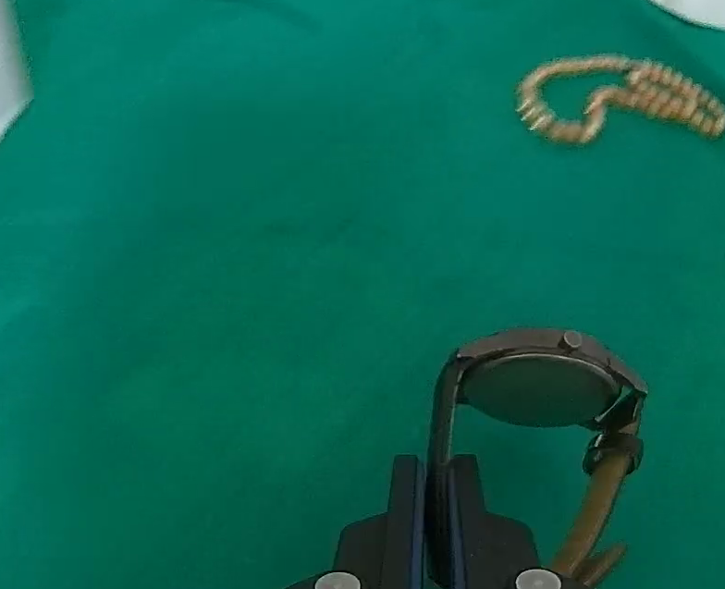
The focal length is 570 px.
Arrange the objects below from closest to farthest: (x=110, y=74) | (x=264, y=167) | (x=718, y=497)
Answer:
(x=718, y=497)
(x=264, y=167)
(x=110, y=74)

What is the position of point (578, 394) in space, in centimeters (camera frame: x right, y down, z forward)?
(4.9, 2.3, 12.2)

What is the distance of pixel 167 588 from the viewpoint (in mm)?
124

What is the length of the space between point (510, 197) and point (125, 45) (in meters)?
0.197

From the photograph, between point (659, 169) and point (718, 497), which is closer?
point (718, 497)

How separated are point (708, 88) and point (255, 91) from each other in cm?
25.0

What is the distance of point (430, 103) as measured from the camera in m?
0.238

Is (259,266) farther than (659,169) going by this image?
No

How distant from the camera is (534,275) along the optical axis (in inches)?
7.52

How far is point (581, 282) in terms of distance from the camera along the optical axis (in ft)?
0.628

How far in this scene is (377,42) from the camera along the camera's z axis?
0.261m

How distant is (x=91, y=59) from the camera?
0.780ft

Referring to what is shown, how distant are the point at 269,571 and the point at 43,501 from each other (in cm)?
6.6

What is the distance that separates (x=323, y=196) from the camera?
0.201 m

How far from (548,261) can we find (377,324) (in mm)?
68

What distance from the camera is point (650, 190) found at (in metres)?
0.224

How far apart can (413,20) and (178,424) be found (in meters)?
0.232

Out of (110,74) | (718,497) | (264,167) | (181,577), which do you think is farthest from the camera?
(110,74)

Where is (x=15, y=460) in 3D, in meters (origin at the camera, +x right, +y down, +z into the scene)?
(-0.101, 0.045, 0.136)

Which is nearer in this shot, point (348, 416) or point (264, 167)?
point (348, 416)

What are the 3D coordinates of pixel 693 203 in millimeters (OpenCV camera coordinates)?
(147, -43, 223)

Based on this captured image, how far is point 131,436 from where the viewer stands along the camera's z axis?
0.477 ft

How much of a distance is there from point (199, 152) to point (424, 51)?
123 mm
